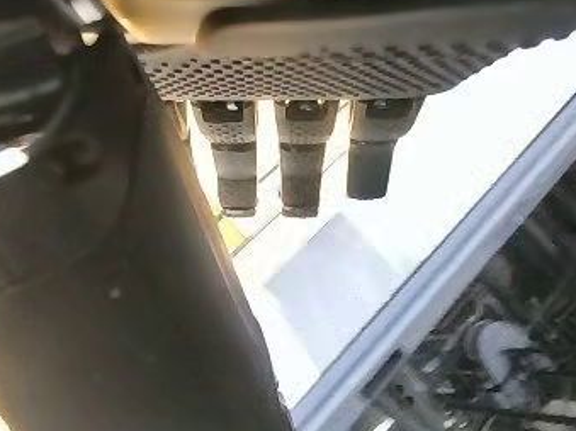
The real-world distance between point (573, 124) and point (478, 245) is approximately 100 millimetres.
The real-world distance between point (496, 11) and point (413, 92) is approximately 31 millimetres.
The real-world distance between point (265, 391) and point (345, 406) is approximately 146 millimetres.
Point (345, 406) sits 205 millimetres from the camera.
